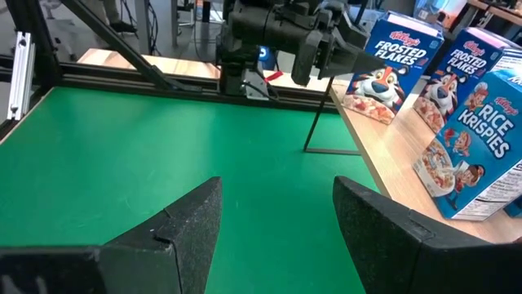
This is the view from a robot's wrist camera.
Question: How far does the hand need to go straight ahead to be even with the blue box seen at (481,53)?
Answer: about 231mm

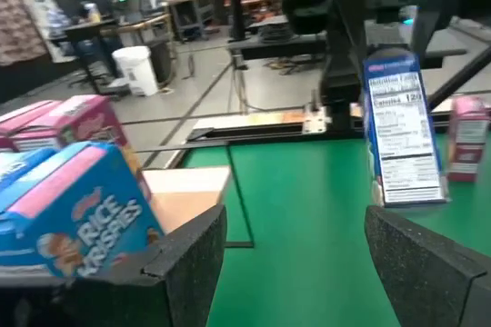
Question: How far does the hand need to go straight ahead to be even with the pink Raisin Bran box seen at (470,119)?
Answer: about 336mm

